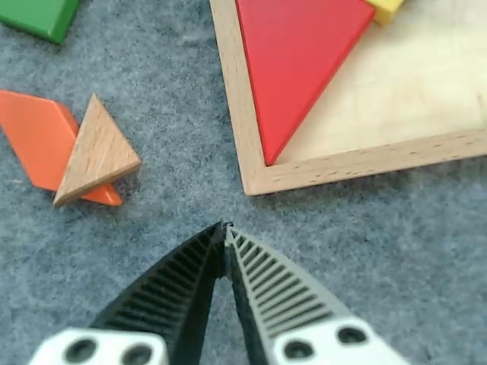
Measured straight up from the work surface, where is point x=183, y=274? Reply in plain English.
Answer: Relative to the work surface, the height of point x=183, y=274 is 3.4 centimeters.
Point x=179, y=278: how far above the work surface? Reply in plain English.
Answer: Point x=179, y=278 is 3.6 centimeters above the work surface.
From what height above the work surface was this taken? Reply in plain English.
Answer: The lens's height over the work surface is 13.3 centimeters.
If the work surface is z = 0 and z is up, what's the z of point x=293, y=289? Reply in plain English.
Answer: Point x=293, y=289 is 4.0 centimeters above the work surface.
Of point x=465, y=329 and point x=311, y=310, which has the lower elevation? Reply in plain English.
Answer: Of point x=465, y=329 and point x=311, y=310, point x=465, y=329 is lower.
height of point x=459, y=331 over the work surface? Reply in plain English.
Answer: Measured up from the work surface, point x=459, y=331 is at 0.0 centimeters.
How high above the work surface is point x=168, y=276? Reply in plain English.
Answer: Measured up from the work surface, point x=168, y=276 is at 3.6 centimeters.
